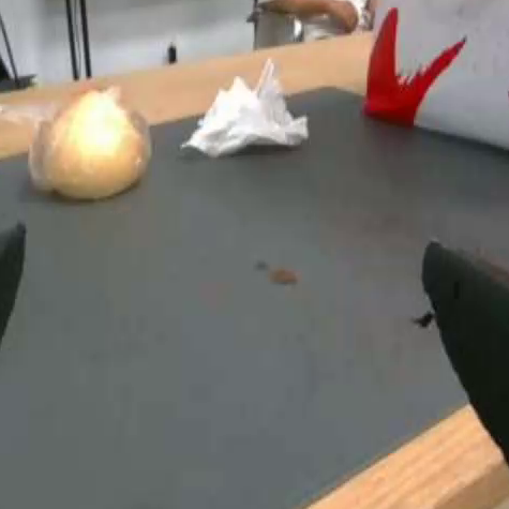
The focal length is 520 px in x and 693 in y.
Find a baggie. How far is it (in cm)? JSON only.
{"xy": [87, 147], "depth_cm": 38.5}
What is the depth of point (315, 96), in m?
0.618
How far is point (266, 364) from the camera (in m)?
0.246
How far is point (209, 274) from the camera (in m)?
0.312
